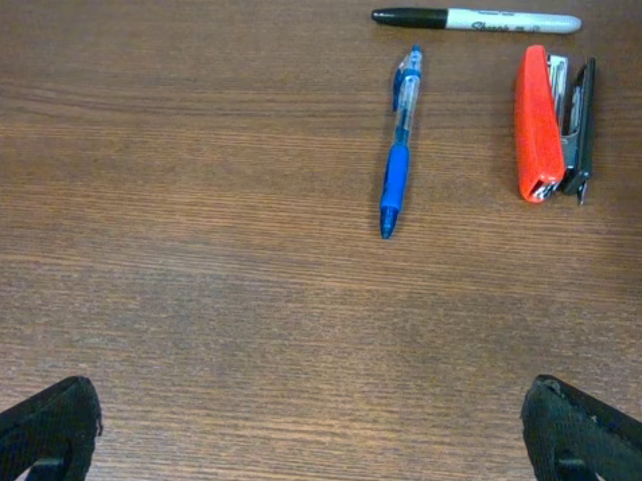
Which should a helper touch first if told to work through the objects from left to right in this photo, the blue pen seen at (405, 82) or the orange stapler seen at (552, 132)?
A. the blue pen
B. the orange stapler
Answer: A.
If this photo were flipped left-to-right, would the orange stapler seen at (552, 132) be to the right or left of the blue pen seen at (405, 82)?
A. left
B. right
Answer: A.
